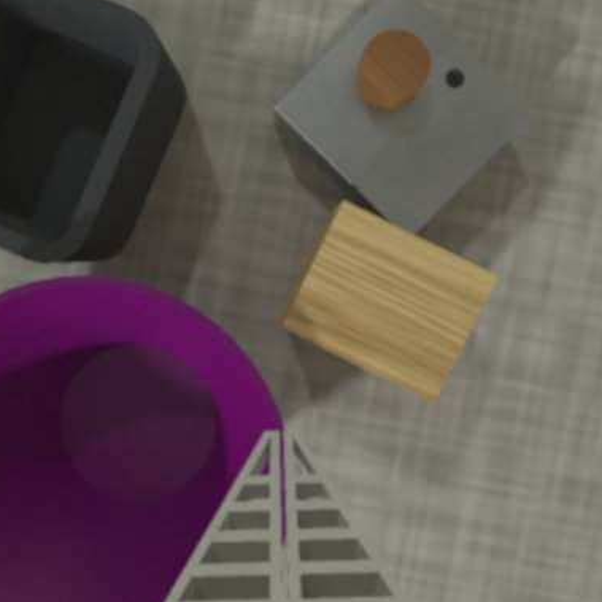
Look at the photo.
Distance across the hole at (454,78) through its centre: 0.7 cm
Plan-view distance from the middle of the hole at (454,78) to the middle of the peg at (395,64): 2.4 cm
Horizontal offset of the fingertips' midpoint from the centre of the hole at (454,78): 12.5 cm
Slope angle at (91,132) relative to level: 0 degrees
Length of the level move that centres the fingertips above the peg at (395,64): 11.6 cm
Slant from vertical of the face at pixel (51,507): 27 degrees
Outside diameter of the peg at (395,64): 2.4 cm
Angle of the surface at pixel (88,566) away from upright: 27 degrees
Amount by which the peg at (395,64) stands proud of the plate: 1.1 cm
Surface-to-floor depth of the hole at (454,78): 0.9 cm
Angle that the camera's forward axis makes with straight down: 6 degrees
